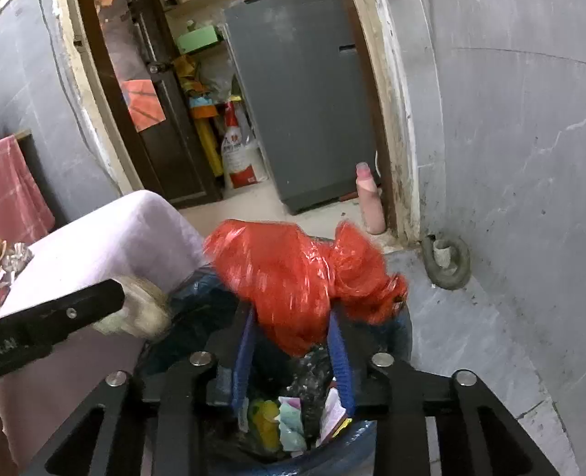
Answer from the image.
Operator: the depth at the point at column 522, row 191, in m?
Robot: 0.386 m
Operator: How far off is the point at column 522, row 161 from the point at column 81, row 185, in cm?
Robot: 100.7 cm
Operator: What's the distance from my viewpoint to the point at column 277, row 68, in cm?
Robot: 82.9 cm
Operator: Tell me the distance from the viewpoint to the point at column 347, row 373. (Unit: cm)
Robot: 7.8 cm
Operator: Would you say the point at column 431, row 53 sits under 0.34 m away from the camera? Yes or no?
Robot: no
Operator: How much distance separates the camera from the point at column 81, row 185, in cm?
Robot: 59.5 cm
